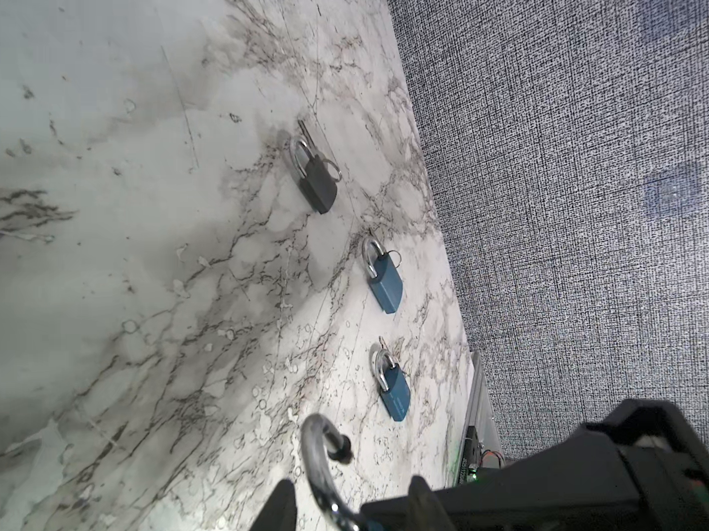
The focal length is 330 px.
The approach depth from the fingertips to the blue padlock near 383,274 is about 23 centimeters.
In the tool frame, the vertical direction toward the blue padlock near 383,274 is down.
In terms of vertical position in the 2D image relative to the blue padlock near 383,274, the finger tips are further down.
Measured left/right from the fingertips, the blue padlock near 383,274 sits 4 centimeters to the right.
